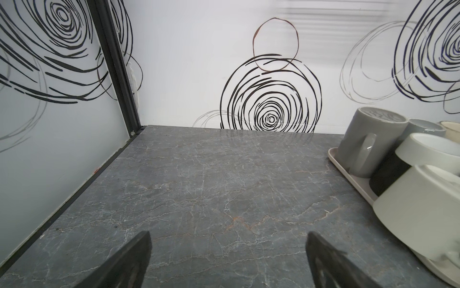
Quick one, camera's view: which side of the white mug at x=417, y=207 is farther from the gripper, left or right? Right.
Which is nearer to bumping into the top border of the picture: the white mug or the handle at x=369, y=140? The handle.
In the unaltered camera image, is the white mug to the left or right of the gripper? Right.
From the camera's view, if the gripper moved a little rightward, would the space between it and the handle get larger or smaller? Smaller.
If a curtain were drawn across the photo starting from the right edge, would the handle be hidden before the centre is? Yes.
